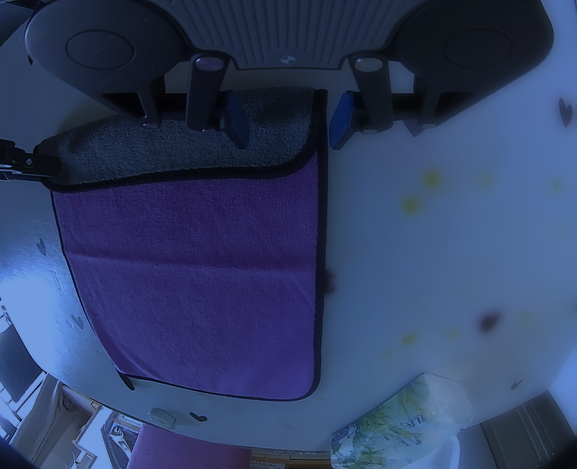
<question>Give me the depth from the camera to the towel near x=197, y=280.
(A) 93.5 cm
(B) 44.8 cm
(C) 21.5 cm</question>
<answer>C</answer>
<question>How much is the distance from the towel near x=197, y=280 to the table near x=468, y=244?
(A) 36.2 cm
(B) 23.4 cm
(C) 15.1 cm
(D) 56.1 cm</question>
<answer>B</answer>
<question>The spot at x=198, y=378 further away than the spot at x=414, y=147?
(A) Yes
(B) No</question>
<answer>A</answer>
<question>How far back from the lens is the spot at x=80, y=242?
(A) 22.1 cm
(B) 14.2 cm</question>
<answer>A</answer>
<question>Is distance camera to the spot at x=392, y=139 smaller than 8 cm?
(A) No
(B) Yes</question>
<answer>A</answer>
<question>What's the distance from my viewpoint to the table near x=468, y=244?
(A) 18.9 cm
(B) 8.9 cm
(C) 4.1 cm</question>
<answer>A</answer>
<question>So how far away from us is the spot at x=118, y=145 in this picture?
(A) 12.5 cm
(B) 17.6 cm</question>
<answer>B</answer>
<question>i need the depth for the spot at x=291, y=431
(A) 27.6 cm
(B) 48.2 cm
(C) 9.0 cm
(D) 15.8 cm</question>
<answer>A</answer>
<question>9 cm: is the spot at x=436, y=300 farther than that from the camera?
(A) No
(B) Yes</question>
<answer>B</answer>
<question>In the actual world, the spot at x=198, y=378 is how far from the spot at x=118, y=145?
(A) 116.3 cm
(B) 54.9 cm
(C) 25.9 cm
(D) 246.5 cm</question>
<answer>C</answer>
